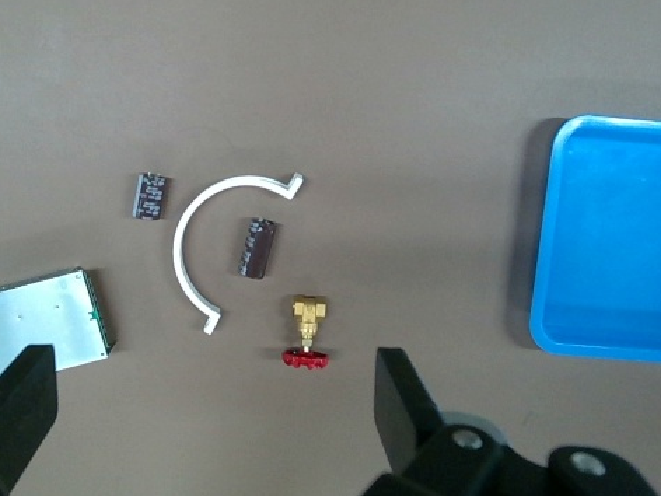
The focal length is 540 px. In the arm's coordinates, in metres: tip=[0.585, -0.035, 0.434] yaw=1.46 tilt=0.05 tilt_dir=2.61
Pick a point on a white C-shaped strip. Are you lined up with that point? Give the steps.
White C-shaped strip: at (247, 180)
Spot straight below the gripper: (232, 211)
Offset right in the picture ≈ 0.016 m
Offset up in the picture ≈ 0.036 m
Picture right, in the arm's axes = (cos(yaw), sin(yaw)) = (cos(1.46), sin(1.46)) = (0.111, 0.994)
Picture up, in the arm's axes = (-sin(yaw), cos(yaw)) = (-0.994, 0.111)
Move = offset right * picture right + offset up * picture up = 0.016 * (0.111, 0.994) + 0.036 * (-0.994, 0.111) = (-0.034, 0.020) m
New position = tip + move = (0.585, -0.035) + (-0.034, 0.020) = (0.551, -0.015) m
Length of the move = sqrt((-0.034)^2 + 0.020^2) = 0.039 m
Lined up (within 0.02 m)? 0.039 >= 0.02, so no
